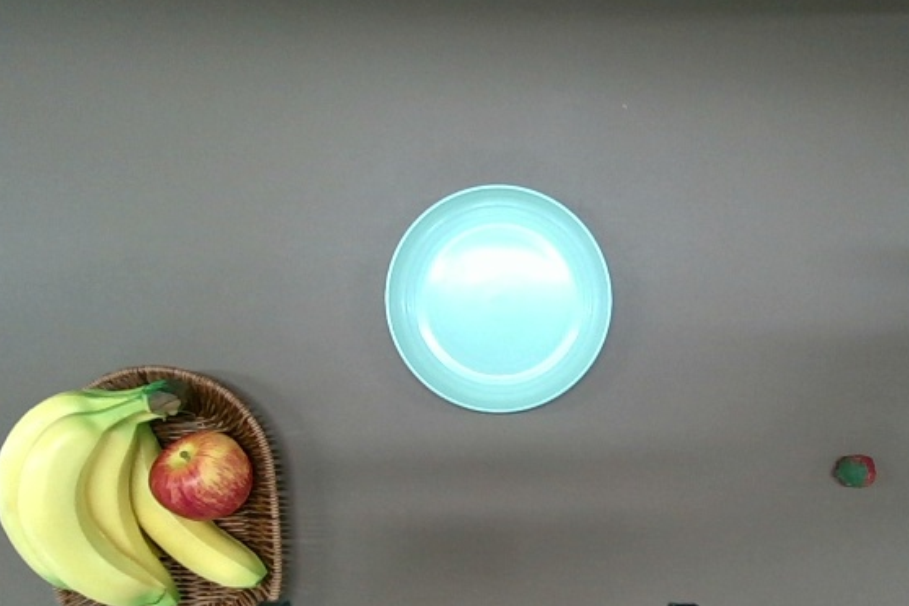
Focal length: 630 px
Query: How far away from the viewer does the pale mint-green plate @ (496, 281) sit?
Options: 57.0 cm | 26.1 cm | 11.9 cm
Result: 57.0 cm
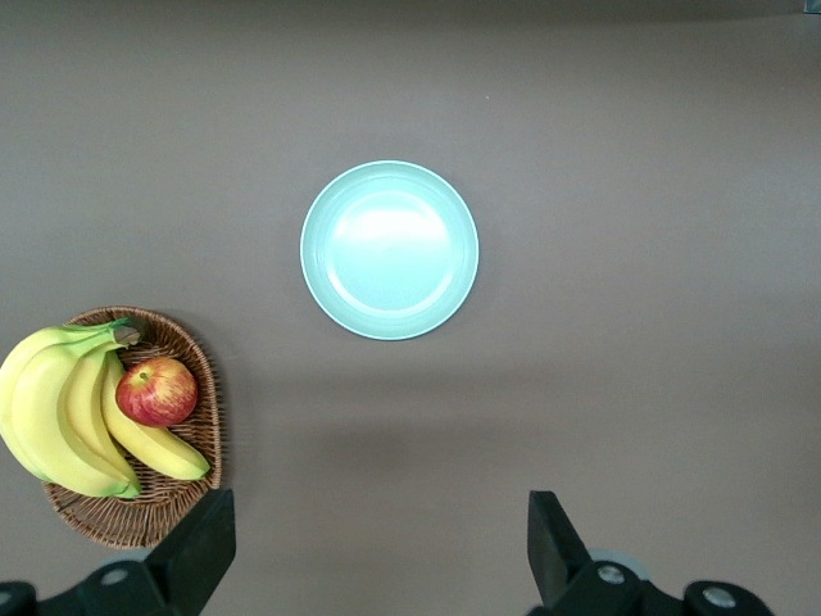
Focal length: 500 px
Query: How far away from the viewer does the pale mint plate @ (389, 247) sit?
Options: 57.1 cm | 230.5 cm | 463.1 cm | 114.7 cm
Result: 57.1 cm
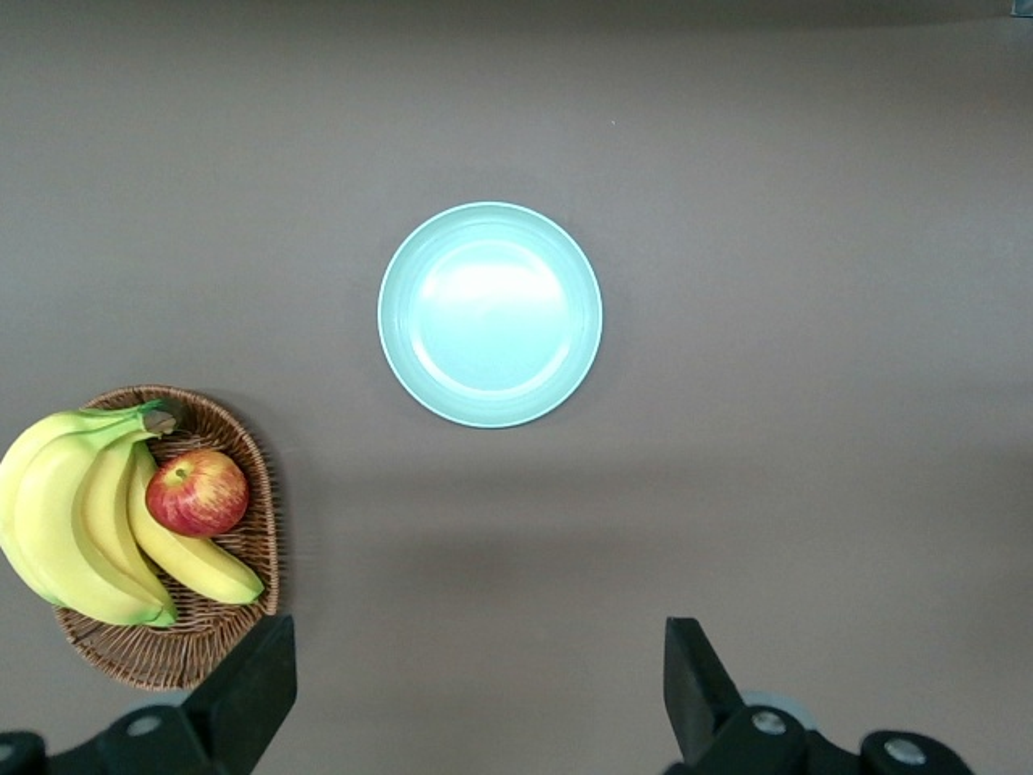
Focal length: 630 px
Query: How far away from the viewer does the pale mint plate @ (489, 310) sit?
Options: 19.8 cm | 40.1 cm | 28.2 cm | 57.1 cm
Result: 57.1 cm
